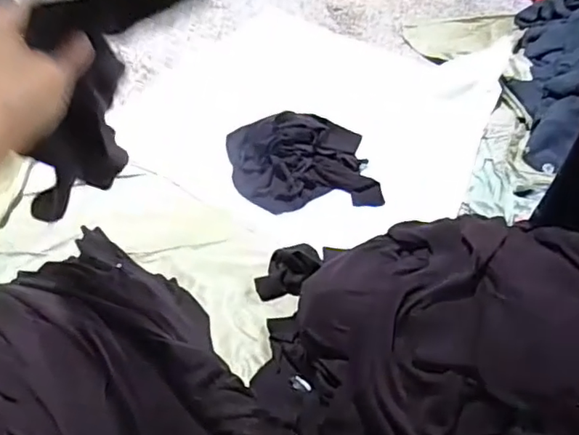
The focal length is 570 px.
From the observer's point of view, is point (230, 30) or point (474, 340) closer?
point (474, 340)

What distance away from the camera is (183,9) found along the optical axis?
6.188 feet

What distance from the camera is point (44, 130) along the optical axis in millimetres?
346

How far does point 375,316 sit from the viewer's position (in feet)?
2.735

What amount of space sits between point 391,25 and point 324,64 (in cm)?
33.9

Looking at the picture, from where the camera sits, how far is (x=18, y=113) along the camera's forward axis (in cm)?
32.5

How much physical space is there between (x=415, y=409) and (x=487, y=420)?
99 millimetres

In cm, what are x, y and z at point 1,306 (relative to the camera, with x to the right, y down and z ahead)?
(-41.0, 12.7, 81.0)

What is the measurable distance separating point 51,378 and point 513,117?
134.4cm

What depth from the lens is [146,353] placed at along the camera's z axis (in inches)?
32.26

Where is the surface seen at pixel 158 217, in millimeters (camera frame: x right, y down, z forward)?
(-292, 1, 1270)

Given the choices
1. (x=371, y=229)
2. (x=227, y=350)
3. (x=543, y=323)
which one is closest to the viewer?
(x=543, y=323)

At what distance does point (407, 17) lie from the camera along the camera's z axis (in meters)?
1.994

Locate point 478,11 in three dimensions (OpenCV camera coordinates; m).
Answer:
(0.684, -0.746, 2.056)

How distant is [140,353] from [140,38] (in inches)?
49.09

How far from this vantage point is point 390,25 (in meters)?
1.953

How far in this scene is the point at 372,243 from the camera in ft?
3.489

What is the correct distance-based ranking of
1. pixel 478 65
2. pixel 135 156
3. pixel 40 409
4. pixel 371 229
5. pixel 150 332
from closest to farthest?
pixel 40 409 → pixel 150 332 → pixel 371 229 → pixel 135 156 → pixel 478 65

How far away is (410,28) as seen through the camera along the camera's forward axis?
1937 millimetres

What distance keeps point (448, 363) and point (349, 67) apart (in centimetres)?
120.2

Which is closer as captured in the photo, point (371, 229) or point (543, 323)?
point (543, 323)

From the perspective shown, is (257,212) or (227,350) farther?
(257,212)

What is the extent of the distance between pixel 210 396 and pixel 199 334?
0.206 metres
